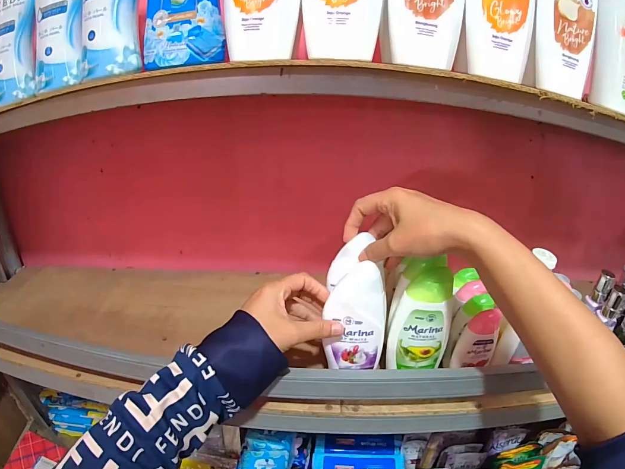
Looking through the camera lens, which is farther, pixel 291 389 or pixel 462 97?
pixel 291 389

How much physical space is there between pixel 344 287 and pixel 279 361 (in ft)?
0.31

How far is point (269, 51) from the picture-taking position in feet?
1.10

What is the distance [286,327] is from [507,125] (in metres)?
0.48

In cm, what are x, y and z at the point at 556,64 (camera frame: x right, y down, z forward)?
(25.9, -19.4, 29.8)

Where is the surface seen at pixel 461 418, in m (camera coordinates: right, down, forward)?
(0.174, 0.214, 0.361)

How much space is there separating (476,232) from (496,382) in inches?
7.73

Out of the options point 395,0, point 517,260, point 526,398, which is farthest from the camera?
point 526,398

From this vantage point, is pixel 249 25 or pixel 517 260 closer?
pixel 517 260

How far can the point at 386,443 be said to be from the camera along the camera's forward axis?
0.66 m

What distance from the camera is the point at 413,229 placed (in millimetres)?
299

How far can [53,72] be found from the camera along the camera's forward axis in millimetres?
366

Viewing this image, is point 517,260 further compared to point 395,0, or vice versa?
point 395,0

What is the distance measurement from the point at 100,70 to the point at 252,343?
0.36 m

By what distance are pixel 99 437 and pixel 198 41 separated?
39.9cm

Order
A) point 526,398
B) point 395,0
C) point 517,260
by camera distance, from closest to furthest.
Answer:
point 517,260, point 395,0, point 526,398

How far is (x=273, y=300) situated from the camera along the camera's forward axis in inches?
13.57

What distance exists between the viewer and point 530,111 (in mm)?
316

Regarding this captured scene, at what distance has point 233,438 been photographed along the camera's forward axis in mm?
710

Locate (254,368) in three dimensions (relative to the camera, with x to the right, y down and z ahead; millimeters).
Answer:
(-52, 115, 298)

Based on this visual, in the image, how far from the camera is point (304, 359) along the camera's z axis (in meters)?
0.46

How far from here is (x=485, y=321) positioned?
362 mm

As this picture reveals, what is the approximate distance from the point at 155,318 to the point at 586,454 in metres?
0.58
